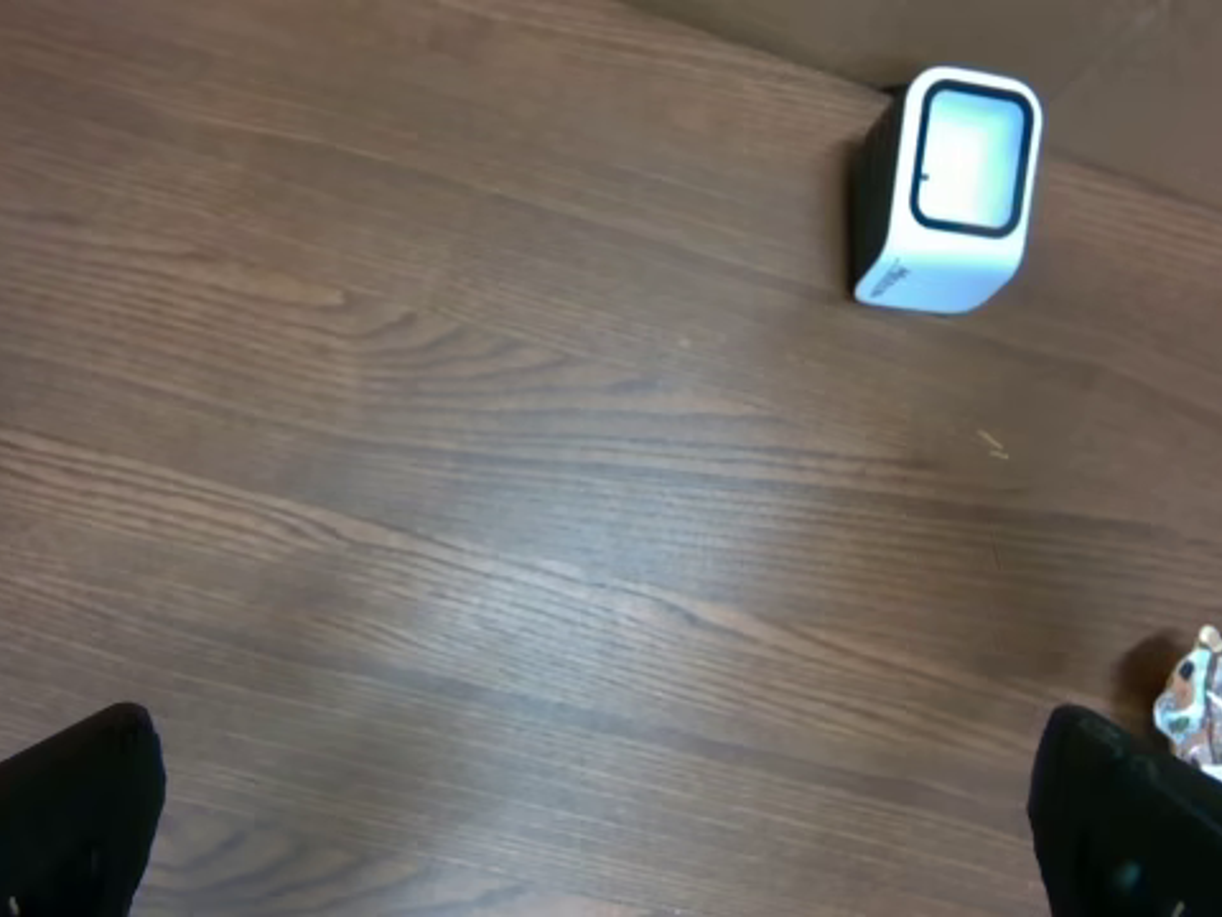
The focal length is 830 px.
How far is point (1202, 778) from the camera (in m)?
0.074
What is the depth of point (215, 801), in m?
0.399
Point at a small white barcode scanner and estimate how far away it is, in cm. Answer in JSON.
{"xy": [945, 164], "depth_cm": 47.5}
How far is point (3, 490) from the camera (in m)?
0.411
